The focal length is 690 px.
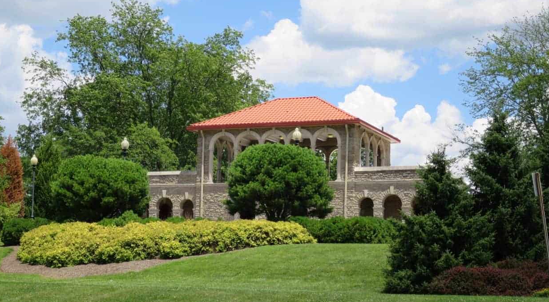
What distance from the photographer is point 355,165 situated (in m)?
34.7

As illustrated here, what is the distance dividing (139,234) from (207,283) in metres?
6.72

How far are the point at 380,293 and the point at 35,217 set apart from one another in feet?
77.3

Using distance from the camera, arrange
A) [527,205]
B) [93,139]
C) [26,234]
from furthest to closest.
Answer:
[93,139] → [26,234] → [527,205]

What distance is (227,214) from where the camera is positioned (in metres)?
37.1

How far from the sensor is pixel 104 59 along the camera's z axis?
1929 inches

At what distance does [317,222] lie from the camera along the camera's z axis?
83.6ft

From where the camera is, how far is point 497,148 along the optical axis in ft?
57.3

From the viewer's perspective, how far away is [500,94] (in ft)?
125

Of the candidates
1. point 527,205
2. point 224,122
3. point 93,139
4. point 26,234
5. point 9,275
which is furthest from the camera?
point 93,139

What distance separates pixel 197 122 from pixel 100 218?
1772 centimetres

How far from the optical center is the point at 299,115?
3631cm

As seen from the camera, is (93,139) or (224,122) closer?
(224,122)

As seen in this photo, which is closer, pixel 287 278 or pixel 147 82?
pixel 287 278

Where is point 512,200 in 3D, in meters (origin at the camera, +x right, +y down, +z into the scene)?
(5.80, 1.20, 16.76)

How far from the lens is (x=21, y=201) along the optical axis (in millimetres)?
47007

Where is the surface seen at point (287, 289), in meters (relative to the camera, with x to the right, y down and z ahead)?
(0.30, 3.22, 15.98)

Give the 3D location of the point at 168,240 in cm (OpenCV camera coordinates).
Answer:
(-361, 306, 2342)

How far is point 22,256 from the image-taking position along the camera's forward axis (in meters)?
25.7

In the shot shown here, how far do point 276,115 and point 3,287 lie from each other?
2186 cm

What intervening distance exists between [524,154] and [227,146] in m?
25.4

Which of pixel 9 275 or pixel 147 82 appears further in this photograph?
pixel 147 82

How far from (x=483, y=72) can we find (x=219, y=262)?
23699 millimetres
